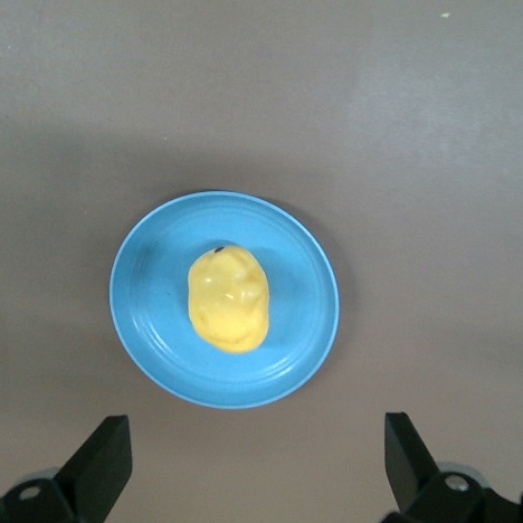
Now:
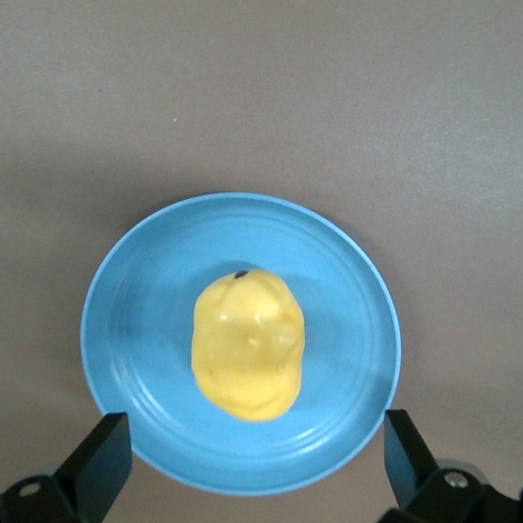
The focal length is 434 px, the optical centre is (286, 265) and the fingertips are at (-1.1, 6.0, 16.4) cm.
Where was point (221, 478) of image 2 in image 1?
[217, 397]
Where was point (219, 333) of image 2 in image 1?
[205, 291]
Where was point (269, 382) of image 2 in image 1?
[243, 323]
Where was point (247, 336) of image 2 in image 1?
[224, 293]
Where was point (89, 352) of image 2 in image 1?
[116, 310]
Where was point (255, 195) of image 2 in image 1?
[226, 192]
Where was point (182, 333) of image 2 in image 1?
[182, 293]
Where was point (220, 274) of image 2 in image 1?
[206, 249]
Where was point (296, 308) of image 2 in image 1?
[260, 271]
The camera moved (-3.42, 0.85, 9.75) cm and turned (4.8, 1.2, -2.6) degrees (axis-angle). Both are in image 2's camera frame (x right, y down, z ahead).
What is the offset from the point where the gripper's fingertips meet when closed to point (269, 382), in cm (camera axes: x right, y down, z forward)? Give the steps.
Same point in image 1: (243, 323)
Lens distortion: small
Without the rotation = (243, 323) rotated by (-4.8, -1.2, 2.6) degrees = (230, 358)
Shift in x = 230 − 269 = -39 px
Pixels from centre = 230 − 286 = -56 px
Depth = (focal length × move right − pixels from centre × move ahead) ÷ shift = (434 × (-3.42) − (-56) × 9.75) ÷ (-39) = (-1484.28 − (-546)) ÷ (-39) = -938.28 ÷ (-39) = 24.1 cm
Right of the camera = (x − centre x) × depth ÷ focal length = (269 − 286) × 24.1 ÷ 434 = -0.9 cm
Down from the camera = (y − centre y) × depth ÷ focal length = (382 − 265) × 24.1 ÷ 434 = 6.5 cm
From the fingertips = (right, down, depth) − fingertips = (-0.9, 6.5, 24.1) − (-1.1, 6.0, 16.4) = (0.2, 0.5, 7.7) cm
Would the fingertips close on that exact spot? no
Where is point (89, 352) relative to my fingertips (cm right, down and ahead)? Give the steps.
Same point in image 1: (116, 310)
Lens distortion: small
Without the rotation = (116, 310) rotated by (-4.8, -1.2, 2.6) degrees = (101, 340)
Shift in x = 101 − 89 = 12 px
Pixels from centre = 101 − 286 = -185 px
Depth = (focal length × move right − pixels from centre × move ahead) ÷ shift = (434 × (-3.42) − (-185) × 9.75) ÷ 12 = (-1484.28 − (-1803.75)) ÷ 12 = 319.47 ÷ 12 = 26.6 cm
Right of the camera = (x − centre x) × depth ÷ focal length = (89 − 286) × 26.6 ÷ 434 = -12.1 cm
Down from the camera = (y − centre y) × depth ÷ focal length = (352 − 265) × 26.6 ÷ 434 = 5.3 cm
From the fingertips = (right, down, depth) − fingertips = (-12.1, 5.3, 26.6) − (-1.1, 6.0, 16.4) = (-11.0, -0.7, 10.2) cm
Would the fingertips close on that exact spot? no
